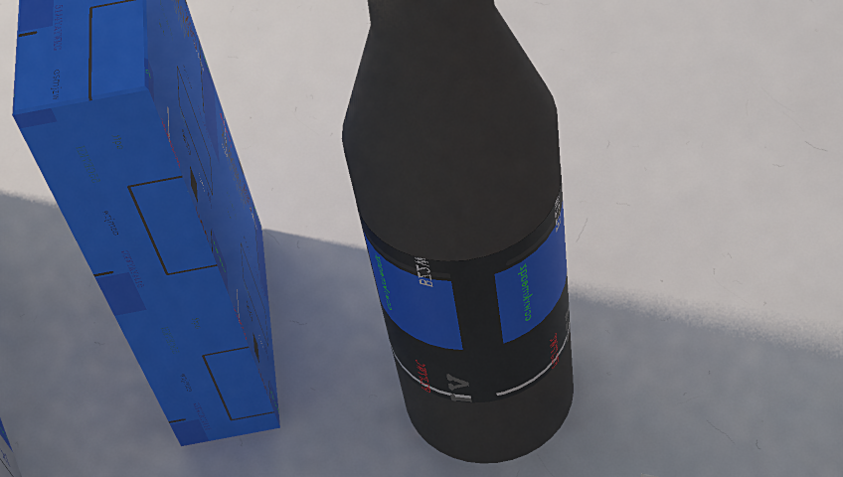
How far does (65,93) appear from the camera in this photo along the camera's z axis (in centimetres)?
35.7

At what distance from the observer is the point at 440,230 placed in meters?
0.37

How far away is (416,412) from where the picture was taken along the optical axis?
18.45 inches

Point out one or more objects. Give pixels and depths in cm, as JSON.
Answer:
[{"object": "box", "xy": [153, 201], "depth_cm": 38.8}]

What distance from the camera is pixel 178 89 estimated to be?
0.40 metres

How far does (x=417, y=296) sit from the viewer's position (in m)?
0.40

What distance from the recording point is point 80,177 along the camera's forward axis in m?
0.38

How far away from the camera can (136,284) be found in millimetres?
416

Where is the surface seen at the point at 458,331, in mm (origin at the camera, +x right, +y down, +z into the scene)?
(11, 27, 409)

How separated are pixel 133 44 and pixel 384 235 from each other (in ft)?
0.28

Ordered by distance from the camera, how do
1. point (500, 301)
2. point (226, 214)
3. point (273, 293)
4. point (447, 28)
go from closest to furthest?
point (447, 28)
point (500, 301)
point (226, 214)
point (273, 293)

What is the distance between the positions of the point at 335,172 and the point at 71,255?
110mm

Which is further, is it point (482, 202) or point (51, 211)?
point (51, 211)

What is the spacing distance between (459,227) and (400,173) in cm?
2.3

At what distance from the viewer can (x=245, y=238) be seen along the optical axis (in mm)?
490

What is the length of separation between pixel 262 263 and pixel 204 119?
9.7cm

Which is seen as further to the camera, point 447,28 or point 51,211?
point 51,211

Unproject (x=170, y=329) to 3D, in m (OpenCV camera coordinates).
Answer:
(-0.079, 0.029, 0.435)
